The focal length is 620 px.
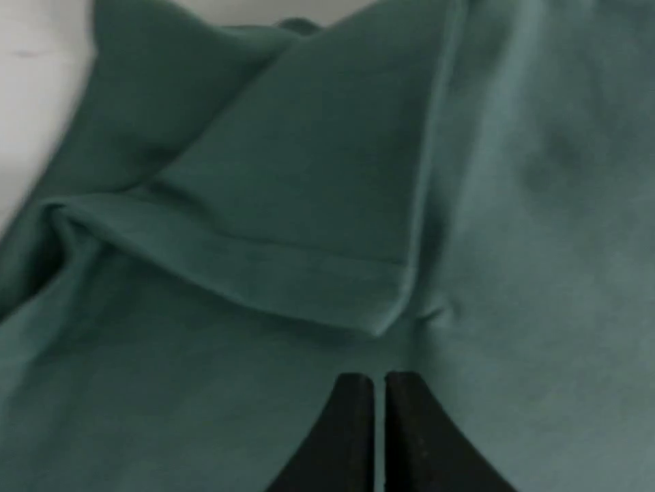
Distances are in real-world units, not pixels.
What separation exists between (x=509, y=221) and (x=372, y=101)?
0.224 feet

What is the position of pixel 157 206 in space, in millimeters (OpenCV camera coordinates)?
(-62, -15, 231)

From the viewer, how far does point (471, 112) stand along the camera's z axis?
23.0cm

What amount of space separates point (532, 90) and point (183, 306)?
6.15 inches

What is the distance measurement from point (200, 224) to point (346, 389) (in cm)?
14.0

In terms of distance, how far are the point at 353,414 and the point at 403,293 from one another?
0.431 ft

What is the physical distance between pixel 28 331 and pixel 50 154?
0.065 m

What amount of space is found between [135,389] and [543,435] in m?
0.150

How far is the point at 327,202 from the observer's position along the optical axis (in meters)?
0.234

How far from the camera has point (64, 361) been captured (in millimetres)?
235

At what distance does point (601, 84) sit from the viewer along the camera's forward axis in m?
0.235

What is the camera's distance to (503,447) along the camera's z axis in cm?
22.2

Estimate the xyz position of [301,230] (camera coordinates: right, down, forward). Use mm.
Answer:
(-10, -6, 234)

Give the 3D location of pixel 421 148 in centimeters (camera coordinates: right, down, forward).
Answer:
(3.5, -3.6, 22.7)

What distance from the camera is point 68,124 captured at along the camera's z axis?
0.235 meters

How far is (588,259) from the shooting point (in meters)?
0.231

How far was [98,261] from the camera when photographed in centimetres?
23.6

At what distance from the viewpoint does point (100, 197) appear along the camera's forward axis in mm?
227
